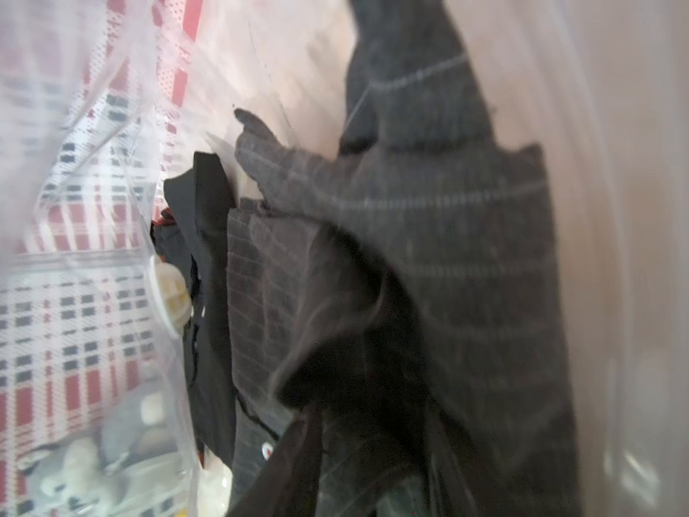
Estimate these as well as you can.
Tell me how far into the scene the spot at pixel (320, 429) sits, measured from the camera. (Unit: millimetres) About 93 mm
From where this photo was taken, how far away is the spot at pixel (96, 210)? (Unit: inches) About 26.8 in
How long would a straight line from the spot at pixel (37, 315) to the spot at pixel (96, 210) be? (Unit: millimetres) About 268 mm
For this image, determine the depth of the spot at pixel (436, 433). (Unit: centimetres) About 8.0 cm
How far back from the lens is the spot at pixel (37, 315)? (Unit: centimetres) About 71.8 cm
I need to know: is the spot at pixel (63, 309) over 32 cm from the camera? Yes
